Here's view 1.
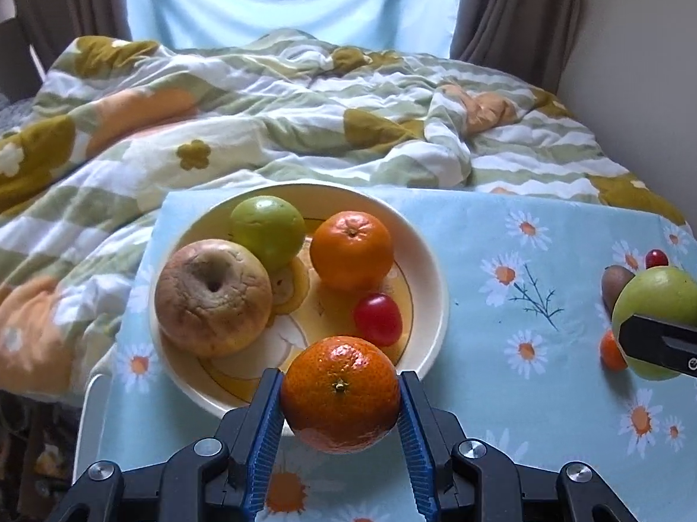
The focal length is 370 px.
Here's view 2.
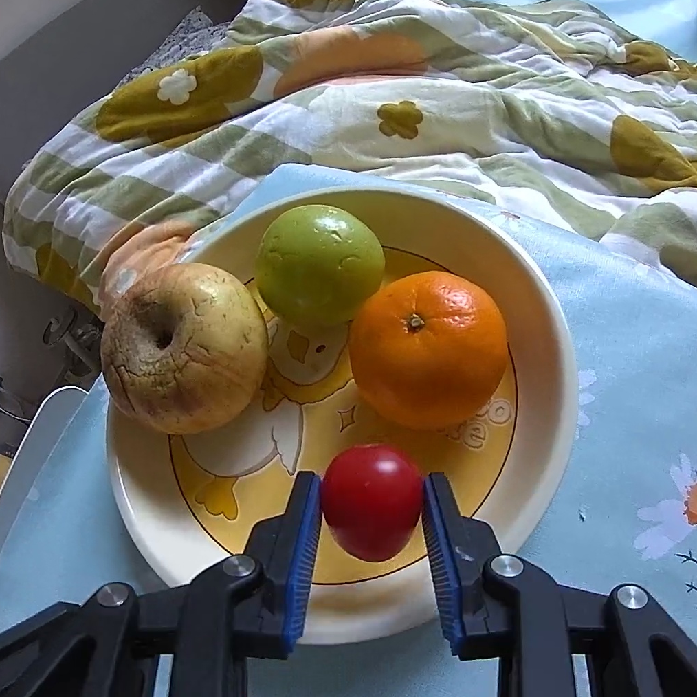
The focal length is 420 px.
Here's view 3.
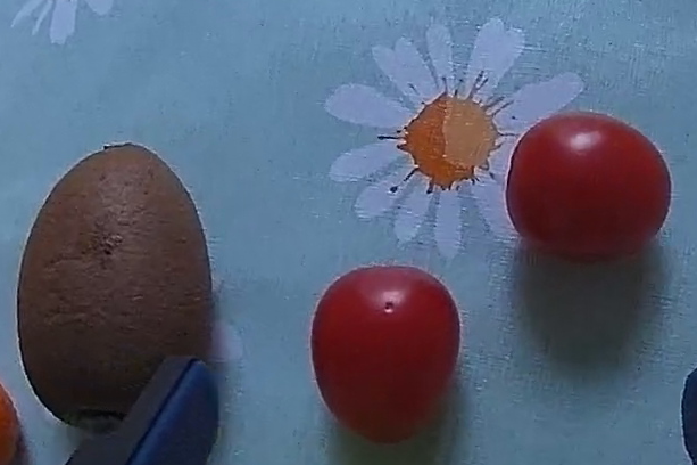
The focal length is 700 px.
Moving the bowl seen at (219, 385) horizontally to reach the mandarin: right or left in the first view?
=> right
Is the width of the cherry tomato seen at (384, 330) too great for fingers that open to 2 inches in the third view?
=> no
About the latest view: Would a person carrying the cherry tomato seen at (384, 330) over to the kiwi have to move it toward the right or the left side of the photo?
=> left
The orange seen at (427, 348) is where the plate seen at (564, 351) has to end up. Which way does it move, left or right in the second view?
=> left
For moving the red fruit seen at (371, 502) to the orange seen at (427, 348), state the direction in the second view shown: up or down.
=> up
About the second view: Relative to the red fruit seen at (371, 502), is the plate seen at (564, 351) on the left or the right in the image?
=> right
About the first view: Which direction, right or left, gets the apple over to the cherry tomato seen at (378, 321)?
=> right
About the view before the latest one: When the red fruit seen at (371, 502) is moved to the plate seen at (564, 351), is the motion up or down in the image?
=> up
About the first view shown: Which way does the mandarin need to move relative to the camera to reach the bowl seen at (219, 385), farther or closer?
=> farther
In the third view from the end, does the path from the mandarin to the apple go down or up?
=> up
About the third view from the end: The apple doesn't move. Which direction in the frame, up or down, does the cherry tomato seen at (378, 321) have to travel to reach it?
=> up
